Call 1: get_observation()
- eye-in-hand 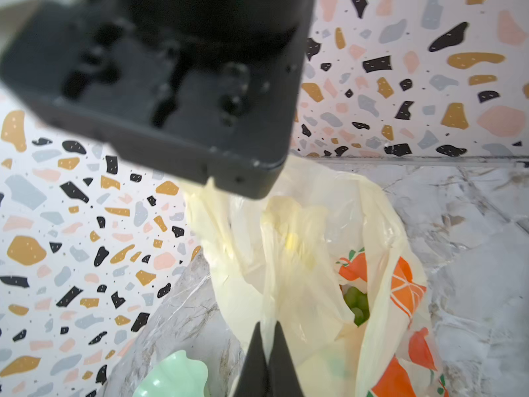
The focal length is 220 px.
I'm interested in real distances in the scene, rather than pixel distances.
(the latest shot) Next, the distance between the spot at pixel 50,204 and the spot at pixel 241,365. Estimated: 0.524 m.
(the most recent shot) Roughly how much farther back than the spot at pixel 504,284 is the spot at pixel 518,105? 0.065 m behind.
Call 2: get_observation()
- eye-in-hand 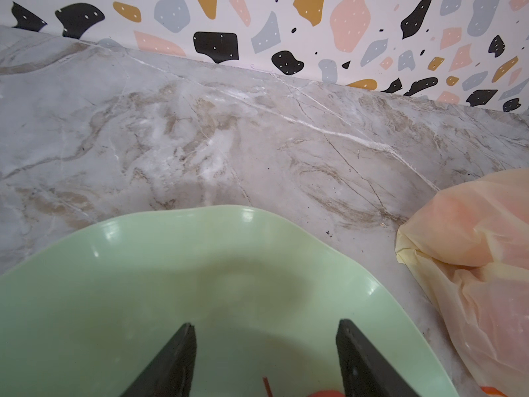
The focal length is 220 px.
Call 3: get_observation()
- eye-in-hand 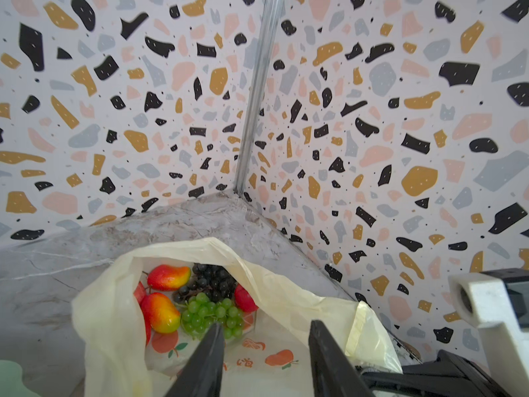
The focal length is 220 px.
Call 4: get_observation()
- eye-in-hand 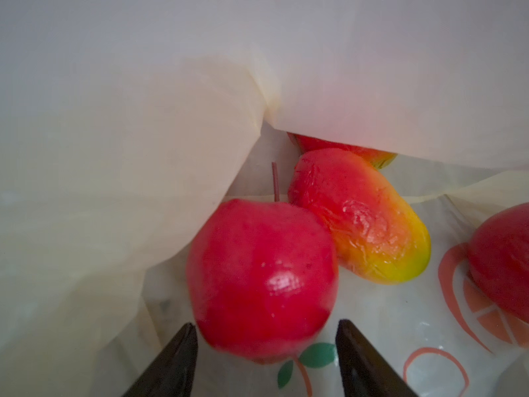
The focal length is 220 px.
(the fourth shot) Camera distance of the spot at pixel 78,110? The camera is 0.155 m from the spot at pixel 78,110.
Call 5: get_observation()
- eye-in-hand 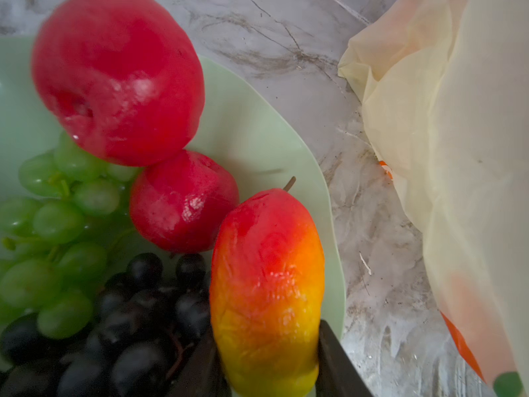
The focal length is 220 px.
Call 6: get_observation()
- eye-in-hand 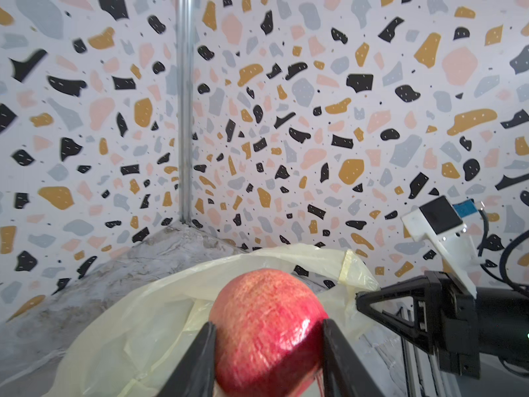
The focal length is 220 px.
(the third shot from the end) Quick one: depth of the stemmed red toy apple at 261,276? Depth: 0.080 m.
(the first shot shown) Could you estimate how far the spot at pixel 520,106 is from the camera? Looks like 0.338 m.
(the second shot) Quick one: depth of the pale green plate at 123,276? Depth: 0.106 m.
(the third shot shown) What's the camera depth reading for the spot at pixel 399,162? I'd say 0.485 m.
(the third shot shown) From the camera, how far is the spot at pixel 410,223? It's roughly 0.486 m from the lens.
